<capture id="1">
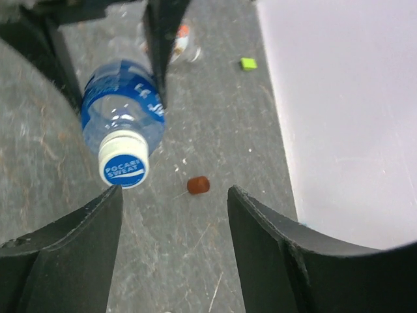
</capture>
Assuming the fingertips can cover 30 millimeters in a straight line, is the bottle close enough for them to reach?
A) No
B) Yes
A

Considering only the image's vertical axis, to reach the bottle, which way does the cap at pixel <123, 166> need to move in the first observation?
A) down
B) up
B

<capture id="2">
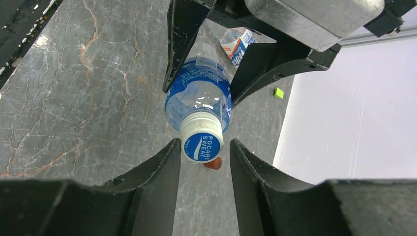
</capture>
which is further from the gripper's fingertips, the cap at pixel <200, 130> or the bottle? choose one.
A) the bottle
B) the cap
A

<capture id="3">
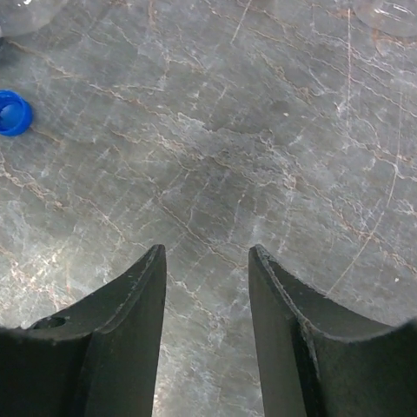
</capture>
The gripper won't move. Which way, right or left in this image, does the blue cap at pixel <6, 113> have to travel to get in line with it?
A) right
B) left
A

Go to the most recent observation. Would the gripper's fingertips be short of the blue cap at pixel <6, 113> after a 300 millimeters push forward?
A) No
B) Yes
A

